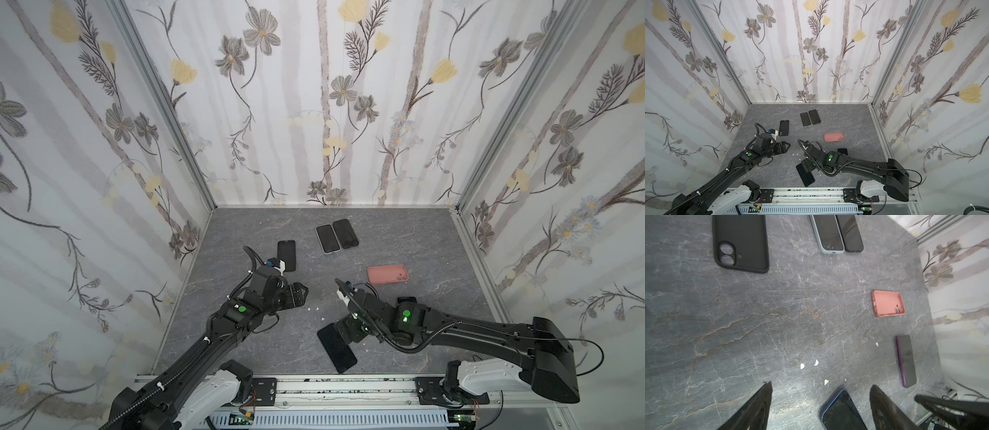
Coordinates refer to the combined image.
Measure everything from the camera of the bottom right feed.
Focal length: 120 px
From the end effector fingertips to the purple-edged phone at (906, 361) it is 39 centimetres.
